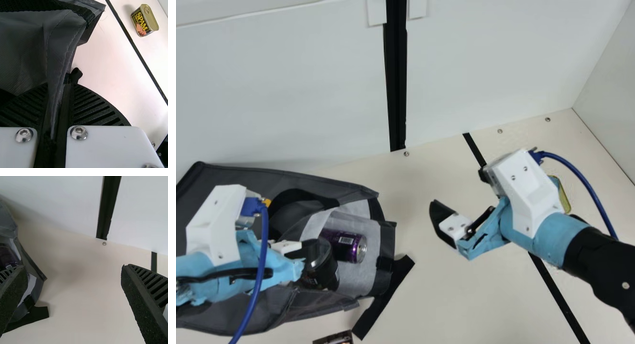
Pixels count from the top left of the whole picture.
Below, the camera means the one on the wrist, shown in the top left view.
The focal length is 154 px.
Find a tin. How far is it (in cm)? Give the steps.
Location: (144, 20)
Endpoints: (138, 7), (149, 33)
Apparent size = √((149 − 138)² + (33 − 7)²) = 28 px
Real size ≈ 8.4 cm
Distance = focal length × real size ÷ apparent size = 154 × 8.4 ÷ 28 = 46.2 cm
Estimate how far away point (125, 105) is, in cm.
39.2
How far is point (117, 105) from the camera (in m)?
0.380
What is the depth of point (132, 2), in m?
0.523
